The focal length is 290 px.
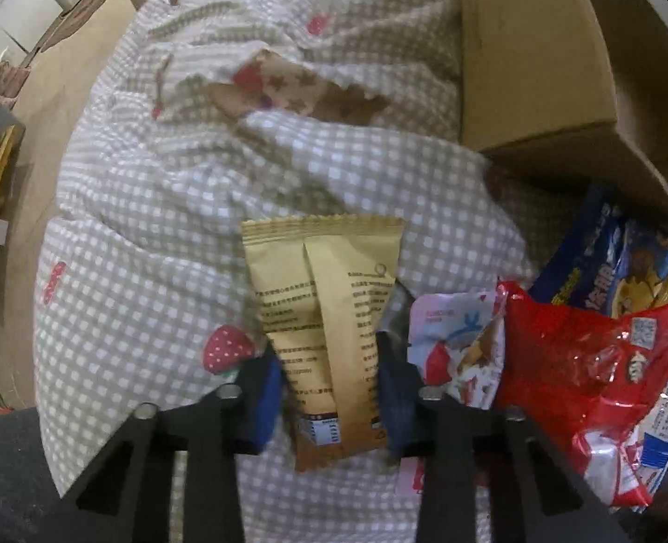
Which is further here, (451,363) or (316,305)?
(451,363)

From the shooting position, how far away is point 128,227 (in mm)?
124

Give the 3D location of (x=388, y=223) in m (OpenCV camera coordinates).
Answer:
(0.019, -0.017, 0.097)

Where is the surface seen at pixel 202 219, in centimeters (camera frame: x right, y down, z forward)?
(-6.3, -2.5, 12.5)

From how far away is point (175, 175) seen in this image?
0.409 ft

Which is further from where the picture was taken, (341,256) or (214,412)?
(341,256)

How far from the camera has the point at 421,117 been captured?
0.140 metres

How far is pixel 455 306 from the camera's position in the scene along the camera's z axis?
12.2 cm

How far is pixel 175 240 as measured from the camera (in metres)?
0.128

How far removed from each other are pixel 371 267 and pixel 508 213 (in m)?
0.100

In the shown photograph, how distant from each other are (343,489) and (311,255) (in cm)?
12.5

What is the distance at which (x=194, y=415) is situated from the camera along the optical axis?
0.069 metres

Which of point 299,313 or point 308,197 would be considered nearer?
point 299,313

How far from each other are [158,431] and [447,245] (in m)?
0.139

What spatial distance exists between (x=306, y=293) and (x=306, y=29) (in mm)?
184

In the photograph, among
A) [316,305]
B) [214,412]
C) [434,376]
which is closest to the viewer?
[214,412]

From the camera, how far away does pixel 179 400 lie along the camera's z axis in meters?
0.115

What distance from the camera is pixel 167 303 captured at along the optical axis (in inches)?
4.94

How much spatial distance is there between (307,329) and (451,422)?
5.6 centimetres

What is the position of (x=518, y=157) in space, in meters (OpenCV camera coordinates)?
(0.094, -0.057, 0.115)

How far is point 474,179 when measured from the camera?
134 mm

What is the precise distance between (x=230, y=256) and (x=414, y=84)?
14.2cm

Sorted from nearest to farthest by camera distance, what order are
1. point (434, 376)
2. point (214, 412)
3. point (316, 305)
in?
point (214, 412) < point (316, 305) < point (434, 376)
